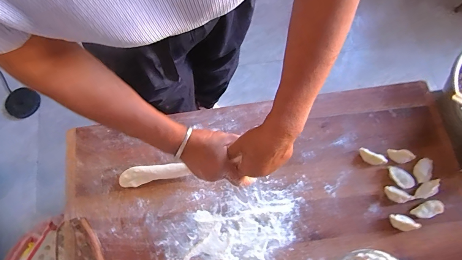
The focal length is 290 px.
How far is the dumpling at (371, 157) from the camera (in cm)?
56.5
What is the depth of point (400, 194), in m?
0.539
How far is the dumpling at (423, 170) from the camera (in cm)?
56.7
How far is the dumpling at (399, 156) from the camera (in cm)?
56.8
